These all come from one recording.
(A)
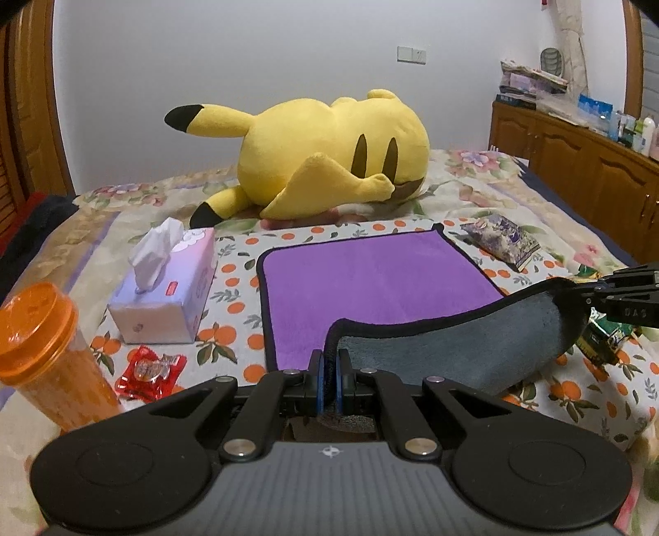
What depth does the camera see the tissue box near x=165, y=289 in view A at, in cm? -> 26.7 cm
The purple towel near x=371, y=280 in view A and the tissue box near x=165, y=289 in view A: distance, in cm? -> 23.3 cm
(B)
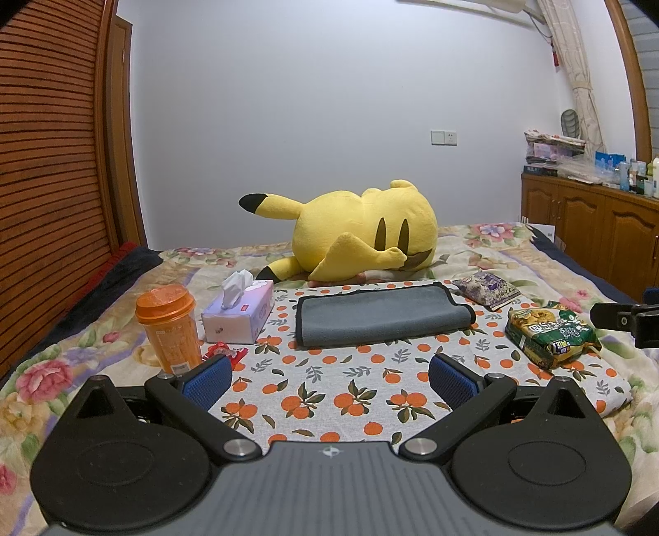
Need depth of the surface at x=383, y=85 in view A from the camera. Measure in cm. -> 135.6 cm
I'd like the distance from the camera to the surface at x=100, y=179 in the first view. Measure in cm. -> 127.9 cm
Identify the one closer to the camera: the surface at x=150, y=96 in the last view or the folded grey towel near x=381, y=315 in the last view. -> the folded grey towel near x=381, y=315 in the last view
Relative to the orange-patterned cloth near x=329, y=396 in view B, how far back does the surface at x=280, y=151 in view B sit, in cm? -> 128.4 cm
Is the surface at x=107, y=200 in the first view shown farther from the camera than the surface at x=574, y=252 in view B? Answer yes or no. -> no
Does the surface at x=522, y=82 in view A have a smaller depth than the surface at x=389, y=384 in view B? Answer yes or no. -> no
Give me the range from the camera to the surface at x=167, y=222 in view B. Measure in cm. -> 176.5 cm
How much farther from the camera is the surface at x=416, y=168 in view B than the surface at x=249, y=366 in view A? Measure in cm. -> 143.0 cm
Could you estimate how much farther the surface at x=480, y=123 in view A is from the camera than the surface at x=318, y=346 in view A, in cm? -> 126.9 cm
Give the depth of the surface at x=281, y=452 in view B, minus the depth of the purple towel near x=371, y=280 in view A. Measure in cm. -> -31.1 cm
